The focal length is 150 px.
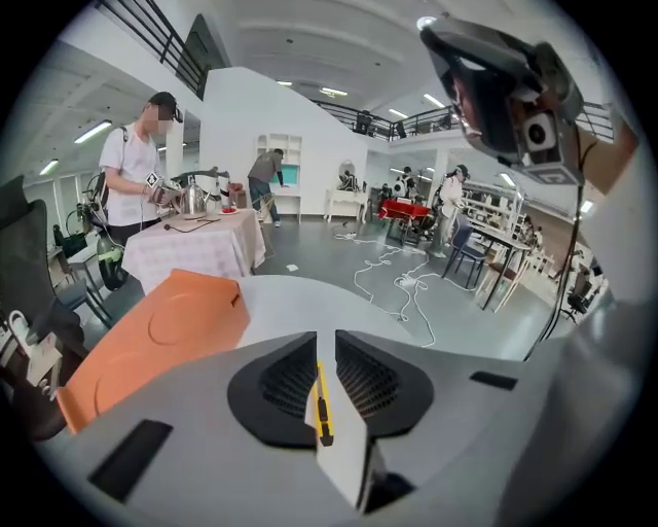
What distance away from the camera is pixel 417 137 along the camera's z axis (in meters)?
3.46

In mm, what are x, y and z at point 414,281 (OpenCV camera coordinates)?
(970, 244, 1558)

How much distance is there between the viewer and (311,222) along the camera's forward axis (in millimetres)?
3147

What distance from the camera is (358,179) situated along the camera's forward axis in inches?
140.22

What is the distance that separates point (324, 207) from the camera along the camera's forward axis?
3.48 metres

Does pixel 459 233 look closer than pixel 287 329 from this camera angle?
No

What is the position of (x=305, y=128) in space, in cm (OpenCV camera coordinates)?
(-42.7, -271.8, 262.9)

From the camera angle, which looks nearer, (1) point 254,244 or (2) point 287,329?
(2) point 287,329

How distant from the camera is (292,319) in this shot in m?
0.23

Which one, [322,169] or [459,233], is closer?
[459,233]

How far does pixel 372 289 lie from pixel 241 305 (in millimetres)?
1340

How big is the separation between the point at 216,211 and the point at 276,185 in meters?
2.16

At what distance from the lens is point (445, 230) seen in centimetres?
210.0

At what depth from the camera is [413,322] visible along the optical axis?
104.1 centimetres

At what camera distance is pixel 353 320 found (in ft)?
0.79

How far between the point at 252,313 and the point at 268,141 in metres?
3.46

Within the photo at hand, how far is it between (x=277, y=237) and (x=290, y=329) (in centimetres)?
220.7
